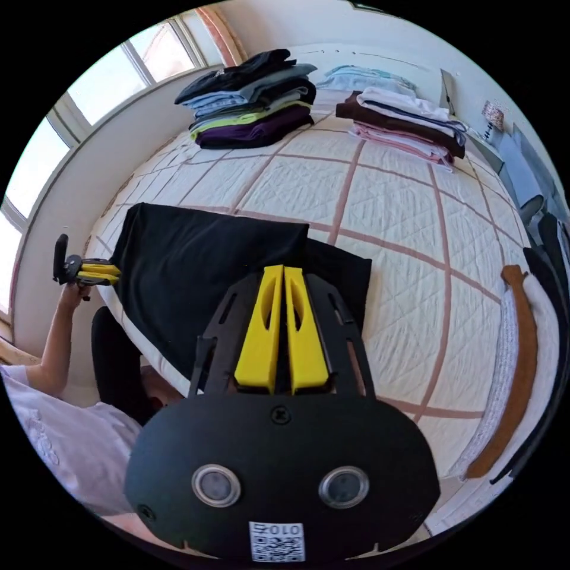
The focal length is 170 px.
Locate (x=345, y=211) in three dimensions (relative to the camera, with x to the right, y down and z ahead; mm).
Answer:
(89, -114, 215)

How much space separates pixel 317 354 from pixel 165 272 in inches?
10.24

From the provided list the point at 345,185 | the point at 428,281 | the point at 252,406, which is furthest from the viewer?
the point at 345,185

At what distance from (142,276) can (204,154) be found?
0.435 metres

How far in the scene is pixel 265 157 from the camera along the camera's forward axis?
303 millimetres

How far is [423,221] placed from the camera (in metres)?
0.188

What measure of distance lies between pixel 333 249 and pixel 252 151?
357 mm

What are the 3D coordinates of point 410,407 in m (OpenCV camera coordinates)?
(0.139, 0.128, 0.124)

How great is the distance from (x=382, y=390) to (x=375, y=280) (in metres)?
0.122

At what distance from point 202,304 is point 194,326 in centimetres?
3.1

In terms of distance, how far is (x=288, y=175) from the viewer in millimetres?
265

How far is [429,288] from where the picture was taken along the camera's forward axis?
159 mm

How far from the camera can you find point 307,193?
23.9 cm

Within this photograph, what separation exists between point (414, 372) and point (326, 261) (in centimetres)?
16.5

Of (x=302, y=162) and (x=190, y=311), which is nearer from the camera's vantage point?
(x=190, y=311)

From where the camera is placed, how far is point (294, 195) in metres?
0.243

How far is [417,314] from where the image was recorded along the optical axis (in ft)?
0.505

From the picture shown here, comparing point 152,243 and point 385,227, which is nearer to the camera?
point 385,227

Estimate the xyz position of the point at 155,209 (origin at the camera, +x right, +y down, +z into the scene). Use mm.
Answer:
(-285, -177, 275)

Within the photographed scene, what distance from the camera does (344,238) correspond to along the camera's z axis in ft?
0.660

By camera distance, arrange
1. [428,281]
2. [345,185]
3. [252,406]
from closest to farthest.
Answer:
[252,406]
[428,281]
[345,185]

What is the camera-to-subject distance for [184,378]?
191 millimetres

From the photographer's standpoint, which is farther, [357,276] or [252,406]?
[357,276]
